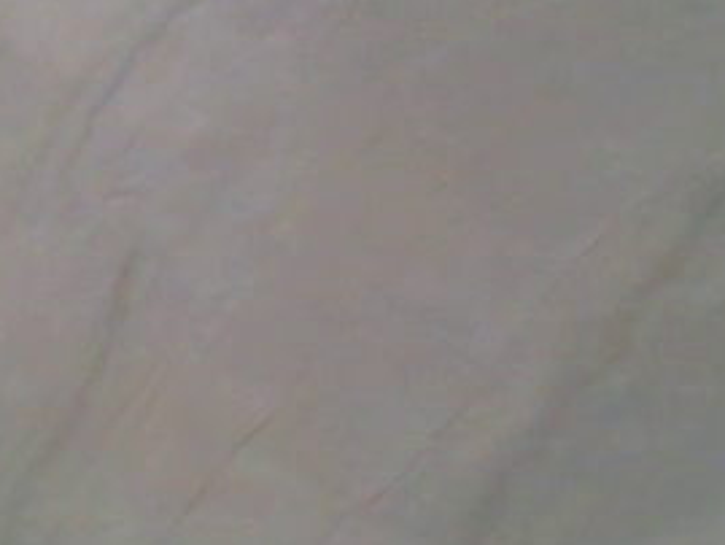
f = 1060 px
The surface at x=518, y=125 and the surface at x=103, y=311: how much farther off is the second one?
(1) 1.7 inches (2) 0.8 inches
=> 1
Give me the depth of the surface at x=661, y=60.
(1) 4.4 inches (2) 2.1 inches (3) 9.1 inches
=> 3
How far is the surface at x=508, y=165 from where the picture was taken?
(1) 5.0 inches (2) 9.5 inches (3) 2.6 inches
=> 2
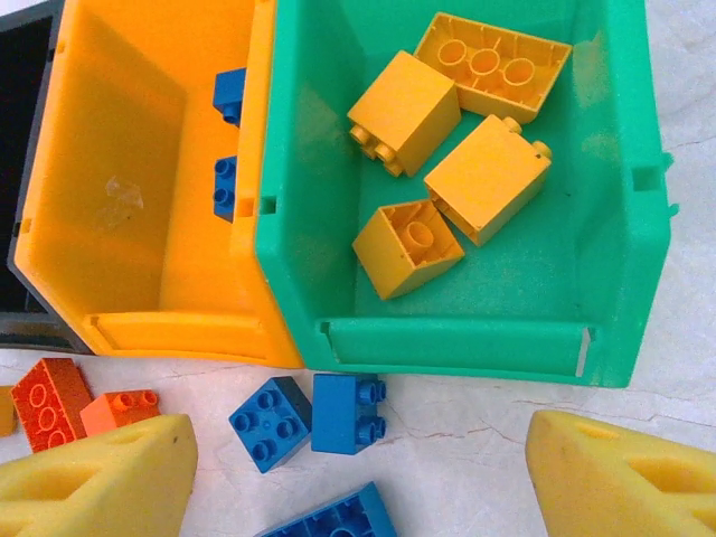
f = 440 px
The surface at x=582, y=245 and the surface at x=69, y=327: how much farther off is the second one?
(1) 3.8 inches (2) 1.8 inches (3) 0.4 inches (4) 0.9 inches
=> 2
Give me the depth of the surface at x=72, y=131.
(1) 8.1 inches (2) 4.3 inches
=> 1
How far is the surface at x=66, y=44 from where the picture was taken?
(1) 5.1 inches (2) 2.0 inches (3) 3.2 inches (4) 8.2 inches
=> 4
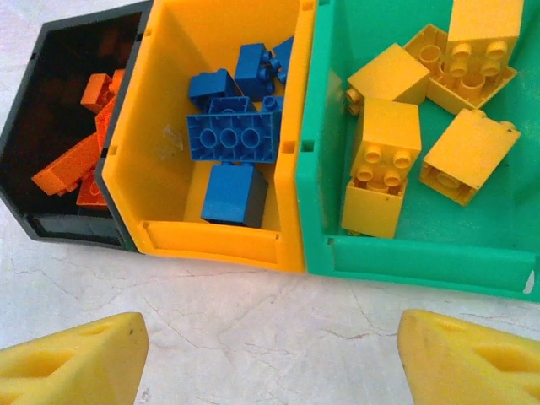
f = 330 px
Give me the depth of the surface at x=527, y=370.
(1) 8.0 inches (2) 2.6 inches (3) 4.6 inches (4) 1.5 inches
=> 2
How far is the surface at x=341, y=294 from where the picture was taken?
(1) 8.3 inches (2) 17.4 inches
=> 1
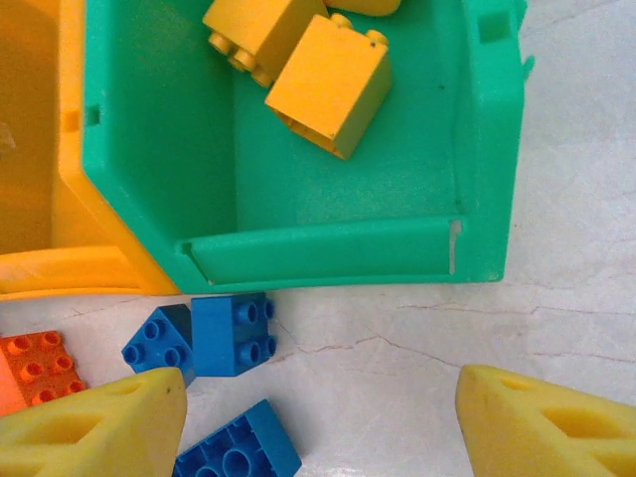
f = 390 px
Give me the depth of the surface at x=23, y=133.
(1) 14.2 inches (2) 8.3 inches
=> 2
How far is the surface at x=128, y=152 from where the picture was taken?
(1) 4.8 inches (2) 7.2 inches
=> 1
